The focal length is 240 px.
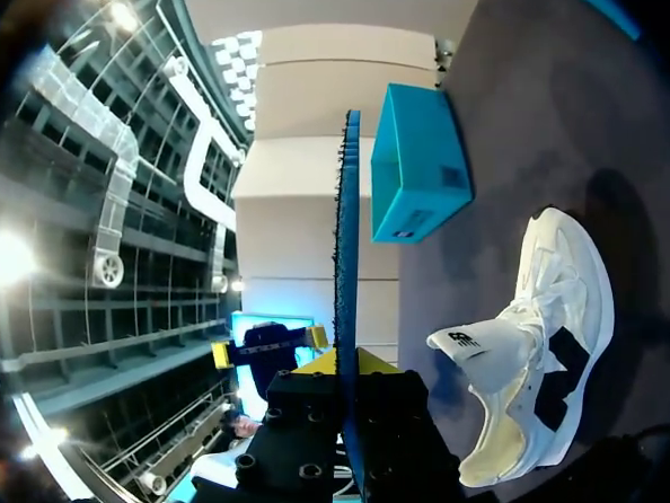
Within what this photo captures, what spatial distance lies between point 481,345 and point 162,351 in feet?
21.423

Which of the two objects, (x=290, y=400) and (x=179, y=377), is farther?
(x=179, y=377)

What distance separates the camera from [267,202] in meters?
1.750

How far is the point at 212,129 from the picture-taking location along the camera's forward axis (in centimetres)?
464.5

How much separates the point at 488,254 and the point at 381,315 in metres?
1.726

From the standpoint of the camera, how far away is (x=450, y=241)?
476 millimetres

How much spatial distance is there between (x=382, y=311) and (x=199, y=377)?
6.127 meters

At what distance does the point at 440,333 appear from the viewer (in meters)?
0.151

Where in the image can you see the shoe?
(547, 345)

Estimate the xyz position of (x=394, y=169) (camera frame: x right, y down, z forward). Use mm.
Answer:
(205, -290, 784)

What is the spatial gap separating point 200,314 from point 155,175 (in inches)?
163.94

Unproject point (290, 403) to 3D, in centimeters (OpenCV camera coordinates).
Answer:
(-1.6, 5.1, 6.8)

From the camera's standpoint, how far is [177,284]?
5.142m

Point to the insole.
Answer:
(344, 256)

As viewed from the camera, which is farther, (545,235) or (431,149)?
(431,149)

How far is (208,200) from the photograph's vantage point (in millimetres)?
5291

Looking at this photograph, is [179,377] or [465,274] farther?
[179,377]

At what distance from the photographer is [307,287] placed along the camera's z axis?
6.484 feet

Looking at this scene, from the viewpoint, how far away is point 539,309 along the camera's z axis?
128 mm
